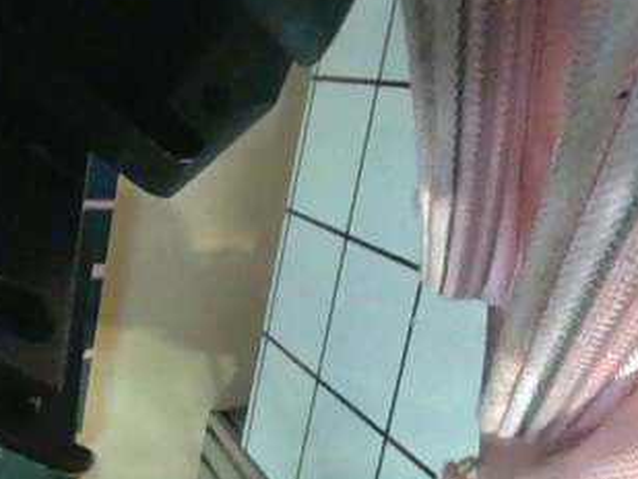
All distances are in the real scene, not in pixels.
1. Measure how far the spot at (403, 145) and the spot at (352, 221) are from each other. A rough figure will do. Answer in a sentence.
It's about 7 centimeters.
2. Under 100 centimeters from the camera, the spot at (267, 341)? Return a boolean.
True
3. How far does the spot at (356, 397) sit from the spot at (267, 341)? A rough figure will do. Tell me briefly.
Approximately 15 centimeters.
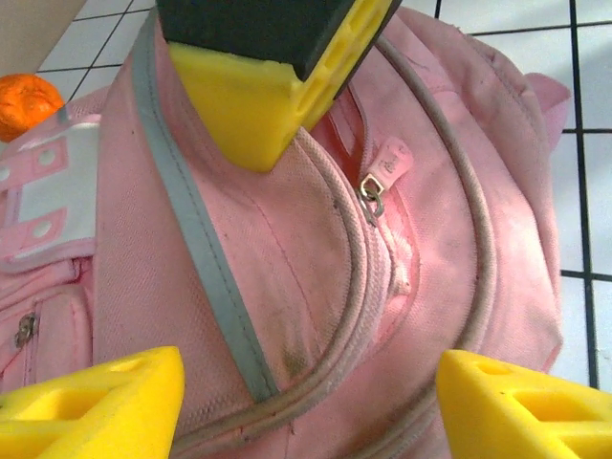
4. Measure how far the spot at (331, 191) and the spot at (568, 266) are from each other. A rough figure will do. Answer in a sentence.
It's about 17 centimeters.
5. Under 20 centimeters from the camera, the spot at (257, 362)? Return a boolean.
True
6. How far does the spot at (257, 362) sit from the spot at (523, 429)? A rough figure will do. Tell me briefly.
Approximately 7 centimeters.
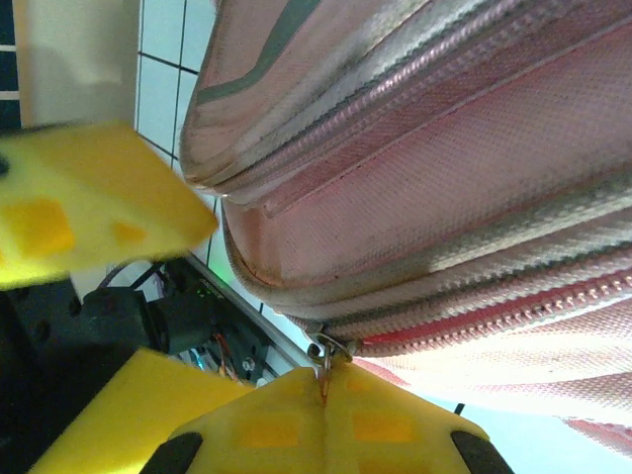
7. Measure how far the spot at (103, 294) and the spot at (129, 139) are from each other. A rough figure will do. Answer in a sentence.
It's about 34 centimeters.
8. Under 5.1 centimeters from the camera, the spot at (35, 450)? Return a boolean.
False
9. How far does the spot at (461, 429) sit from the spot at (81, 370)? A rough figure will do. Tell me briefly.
Approximately 13 centimeters.
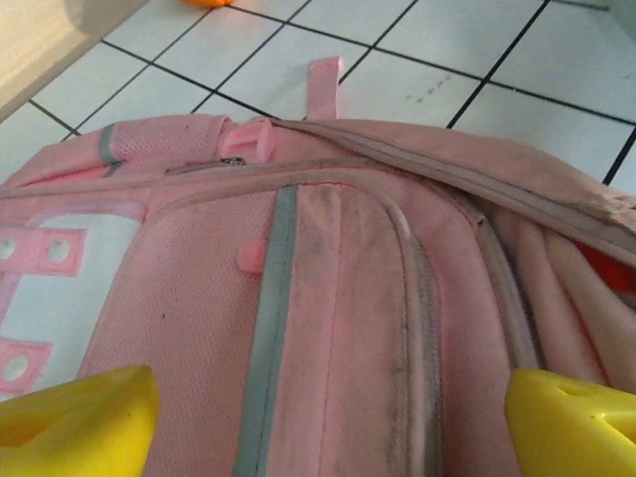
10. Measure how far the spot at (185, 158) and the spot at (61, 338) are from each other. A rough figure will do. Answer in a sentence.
It's about 11 centimeters.
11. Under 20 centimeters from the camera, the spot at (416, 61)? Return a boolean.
False
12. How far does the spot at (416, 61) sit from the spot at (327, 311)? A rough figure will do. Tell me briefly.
Approximately 26 centimeters.
